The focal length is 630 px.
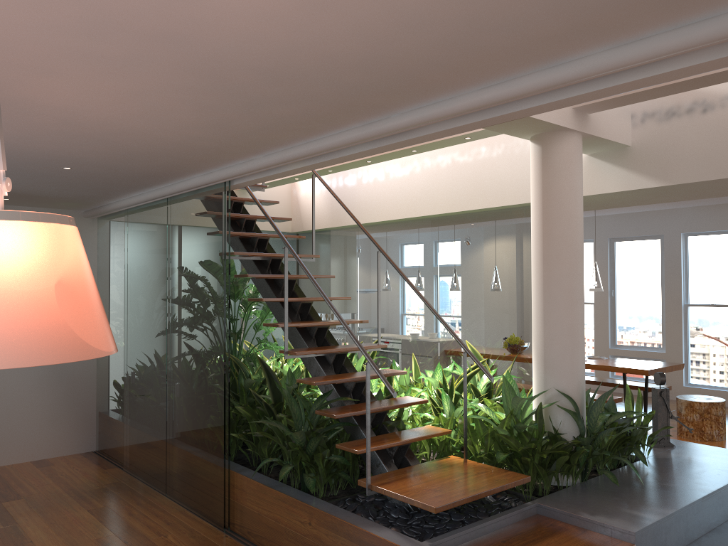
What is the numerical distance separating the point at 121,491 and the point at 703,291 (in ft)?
25.2

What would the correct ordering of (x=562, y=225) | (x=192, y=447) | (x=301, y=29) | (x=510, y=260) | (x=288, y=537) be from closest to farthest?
(x=301, y=29), (x=288, y=537), (x=562, y=225), (x=192, y=447), (x=510, y=260)

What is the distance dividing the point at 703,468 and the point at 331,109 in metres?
3.48

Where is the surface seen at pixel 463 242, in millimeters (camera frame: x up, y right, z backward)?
(284, 919, -5800)

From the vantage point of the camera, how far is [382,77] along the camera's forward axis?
2.29m

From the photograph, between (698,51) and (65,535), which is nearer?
(698,51)

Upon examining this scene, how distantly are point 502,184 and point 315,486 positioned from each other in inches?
113

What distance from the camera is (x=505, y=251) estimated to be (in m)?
5.44

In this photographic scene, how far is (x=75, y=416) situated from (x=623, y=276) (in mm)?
7632

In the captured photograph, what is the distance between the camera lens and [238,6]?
171 centimetres

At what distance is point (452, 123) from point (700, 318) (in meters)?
7.41

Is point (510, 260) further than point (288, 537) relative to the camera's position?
Yes

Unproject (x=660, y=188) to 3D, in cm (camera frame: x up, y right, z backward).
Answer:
(59, 206, -439)

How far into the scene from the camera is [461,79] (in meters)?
2.31

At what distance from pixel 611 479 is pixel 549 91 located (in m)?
2.45

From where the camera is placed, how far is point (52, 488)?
5022 mm

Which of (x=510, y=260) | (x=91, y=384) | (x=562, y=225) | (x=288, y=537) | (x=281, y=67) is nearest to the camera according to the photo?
(x=281, y=67)

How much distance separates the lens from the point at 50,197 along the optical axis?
524 cm

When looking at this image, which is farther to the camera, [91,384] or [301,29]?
[91,384]

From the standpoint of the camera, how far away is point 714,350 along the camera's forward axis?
8504mm

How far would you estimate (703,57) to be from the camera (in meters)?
1.93

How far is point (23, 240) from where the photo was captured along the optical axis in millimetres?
964

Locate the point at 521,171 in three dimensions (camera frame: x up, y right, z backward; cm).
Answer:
(83, 129, -515)
